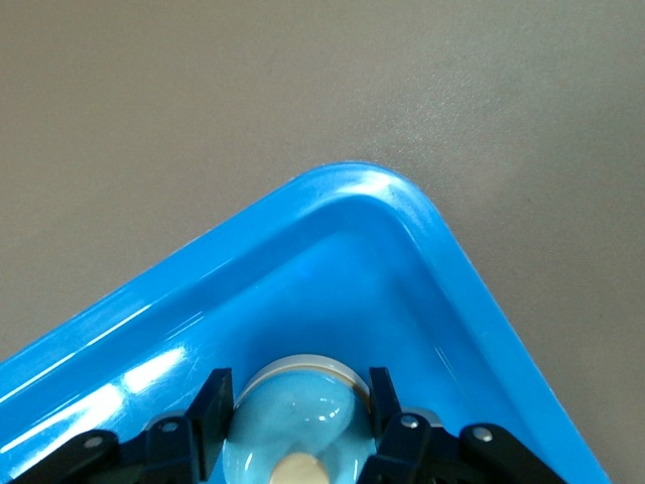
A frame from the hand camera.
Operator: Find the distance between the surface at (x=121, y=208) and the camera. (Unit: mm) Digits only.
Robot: 174
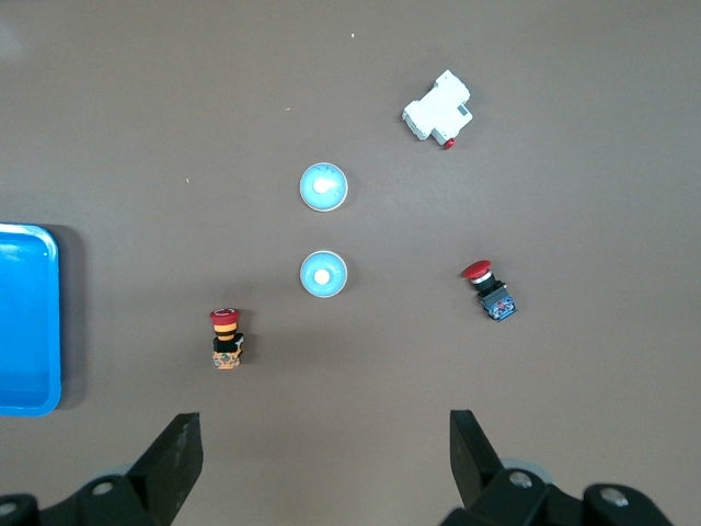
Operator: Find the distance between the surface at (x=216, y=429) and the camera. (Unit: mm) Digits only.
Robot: 608
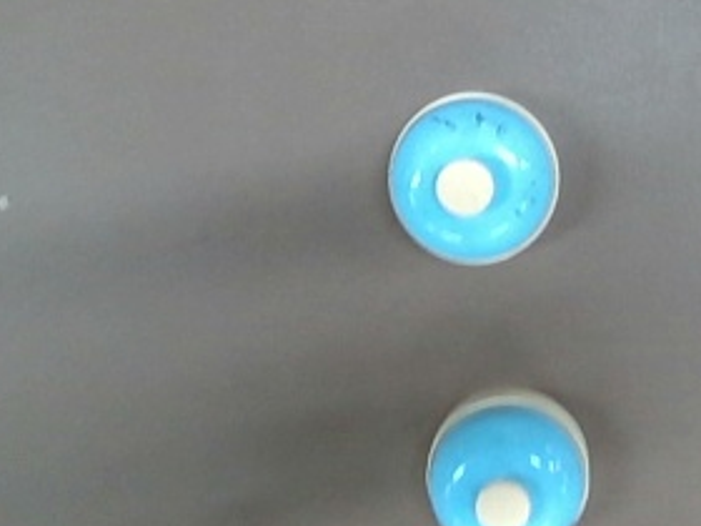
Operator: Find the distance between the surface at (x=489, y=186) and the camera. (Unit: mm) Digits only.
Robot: 328
